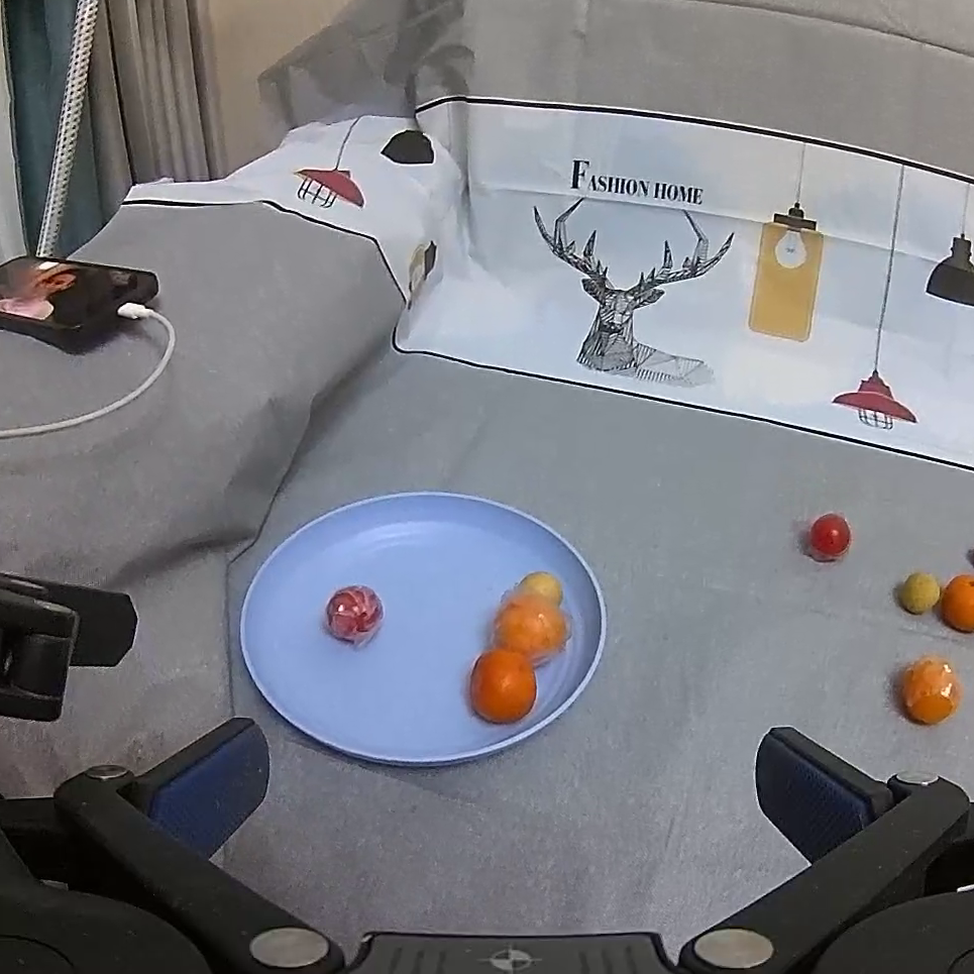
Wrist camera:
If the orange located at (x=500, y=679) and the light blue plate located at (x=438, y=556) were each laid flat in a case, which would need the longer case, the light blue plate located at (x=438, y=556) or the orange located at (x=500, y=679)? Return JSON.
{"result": "the light blue plate"}
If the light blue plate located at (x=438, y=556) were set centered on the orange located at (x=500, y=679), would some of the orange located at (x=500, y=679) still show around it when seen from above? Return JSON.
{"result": "no"}
